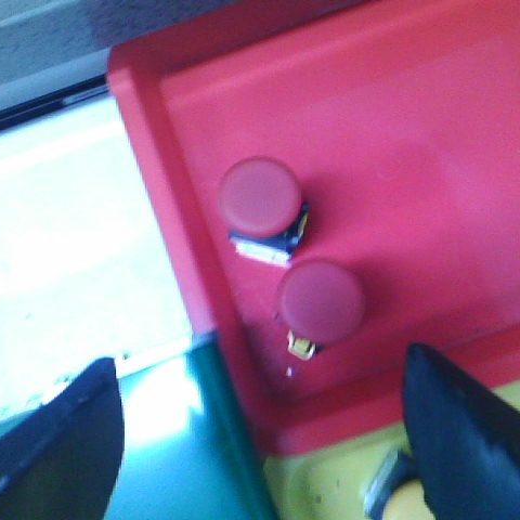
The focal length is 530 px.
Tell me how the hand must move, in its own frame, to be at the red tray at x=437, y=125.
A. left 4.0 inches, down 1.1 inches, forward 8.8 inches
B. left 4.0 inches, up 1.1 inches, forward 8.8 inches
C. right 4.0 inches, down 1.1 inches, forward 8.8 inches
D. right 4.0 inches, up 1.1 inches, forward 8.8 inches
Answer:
D
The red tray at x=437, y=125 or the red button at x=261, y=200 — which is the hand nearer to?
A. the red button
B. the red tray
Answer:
A
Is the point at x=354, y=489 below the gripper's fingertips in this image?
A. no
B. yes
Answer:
B
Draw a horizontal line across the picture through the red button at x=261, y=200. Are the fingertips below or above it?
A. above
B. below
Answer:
B
